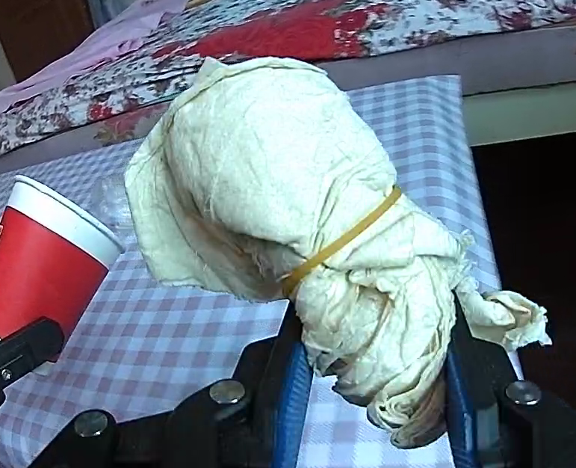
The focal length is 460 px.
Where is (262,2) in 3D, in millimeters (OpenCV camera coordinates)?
(-76, -539, 988)

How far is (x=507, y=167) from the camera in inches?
41.01

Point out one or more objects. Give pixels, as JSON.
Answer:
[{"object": "rubber band", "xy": [347, 237]}]

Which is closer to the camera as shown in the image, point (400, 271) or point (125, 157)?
point (400, 271)

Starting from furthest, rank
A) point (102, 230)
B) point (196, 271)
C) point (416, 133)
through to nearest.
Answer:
point (416, 133), point (102, 230), point (196, 271)

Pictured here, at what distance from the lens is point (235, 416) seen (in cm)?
8.0

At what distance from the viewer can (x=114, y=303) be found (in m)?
0.418

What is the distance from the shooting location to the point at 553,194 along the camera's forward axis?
0.917 metres

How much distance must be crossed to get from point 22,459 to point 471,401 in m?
0.398

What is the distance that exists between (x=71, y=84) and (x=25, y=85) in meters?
0.441

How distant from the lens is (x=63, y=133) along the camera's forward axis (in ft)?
2.782

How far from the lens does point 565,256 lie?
0.785 metres

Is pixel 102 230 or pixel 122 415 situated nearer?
pixel 102 230

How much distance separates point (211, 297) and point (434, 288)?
0.303 metres

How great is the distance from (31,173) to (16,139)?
15.4 cm

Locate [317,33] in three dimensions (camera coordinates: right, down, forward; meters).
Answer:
(0.038, -0.310, 0.667)

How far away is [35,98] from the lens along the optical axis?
956 millimetres

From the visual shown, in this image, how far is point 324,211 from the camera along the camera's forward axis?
0.094 meters
